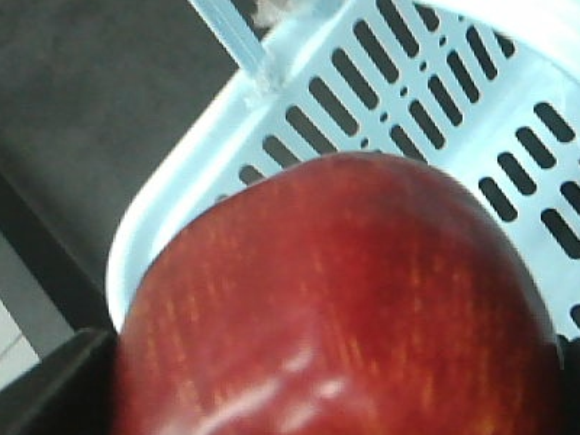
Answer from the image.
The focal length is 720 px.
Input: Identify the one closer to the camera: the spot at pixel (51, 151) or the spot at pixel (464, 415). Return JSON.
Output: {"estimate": "spot at pixel (464, 415)"}
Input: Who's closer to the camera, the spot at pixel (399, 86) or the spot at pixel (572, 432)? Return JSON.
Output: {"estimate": "spot at pixel (572, 432)"}
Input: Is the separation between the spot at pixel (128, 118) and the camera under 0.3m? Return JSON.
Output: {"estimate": false}
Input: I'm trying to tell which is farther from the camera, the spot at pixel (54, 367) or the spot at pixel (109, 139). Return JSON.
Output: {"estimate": "spot at pixel (109, 139)"}
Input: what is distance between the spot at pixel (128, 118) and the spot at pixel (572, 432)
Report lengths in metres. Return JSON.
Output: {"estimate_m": 0.499}
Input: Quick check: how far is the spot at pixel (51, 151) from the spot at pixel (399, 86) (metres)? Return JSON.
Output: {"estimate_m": 0.346}
